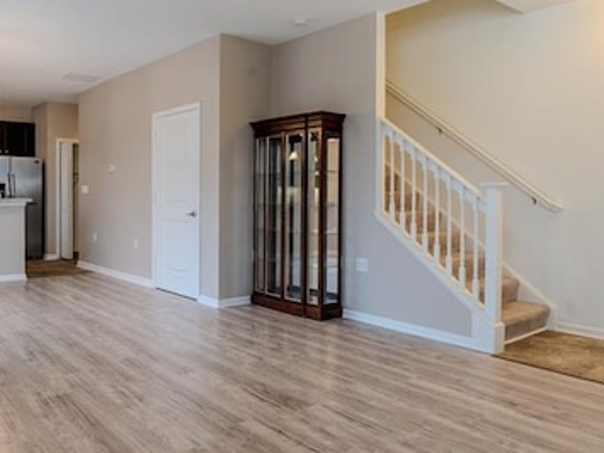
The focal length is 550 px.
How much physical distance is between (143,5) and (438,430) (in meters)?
3.86

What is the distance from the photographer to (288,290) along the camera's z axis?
16.9 feet

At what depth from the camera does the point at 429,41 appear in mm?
5572

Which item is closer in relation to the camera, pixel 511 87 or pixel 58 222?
pixel 511 87

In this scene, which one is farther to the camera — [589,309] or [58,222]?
[58,222]

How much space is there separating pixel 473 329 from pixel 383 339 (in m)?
0.65

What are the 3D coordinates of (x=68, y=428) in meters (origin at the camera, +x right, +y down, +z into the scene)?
(-1.08, 0.93, 2.38)

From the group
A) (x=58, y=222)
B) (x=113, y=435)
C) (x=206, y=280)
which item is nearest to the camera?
(x=113, y=435)

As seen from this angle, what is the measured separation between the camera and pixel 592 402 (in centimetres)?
300

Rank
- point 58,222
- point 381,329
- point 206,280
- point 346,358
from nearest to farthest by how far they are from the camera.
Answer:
point 346,358, point 381,329, point 206,280, point 58,222

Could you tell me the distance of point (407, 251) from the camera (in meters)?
4.49

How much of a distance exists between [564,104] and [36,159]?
7.82m

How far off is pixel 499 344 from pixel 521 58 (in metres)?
2.52

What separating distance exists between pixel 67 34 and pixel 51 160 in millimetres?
4191

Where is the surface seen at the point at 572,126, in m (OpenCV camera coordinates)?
(2.14, -0.78, 4.67)

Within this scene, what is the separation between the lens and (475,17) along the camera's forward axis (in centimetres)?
522

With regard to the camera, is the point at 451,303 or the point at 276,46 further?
the point at 276,46

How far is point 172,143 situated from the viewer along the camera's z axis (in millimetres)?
5969

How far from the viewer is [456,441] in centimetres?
242

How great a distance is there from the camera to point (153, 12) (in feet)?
15.2

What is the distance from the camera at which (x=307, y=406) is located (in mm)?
2780

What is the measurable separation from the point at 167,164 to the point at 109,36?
1436 millimetres

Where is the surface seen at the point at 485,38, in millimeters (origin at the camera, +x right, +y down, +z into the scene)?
(1609, -1658, 5176)
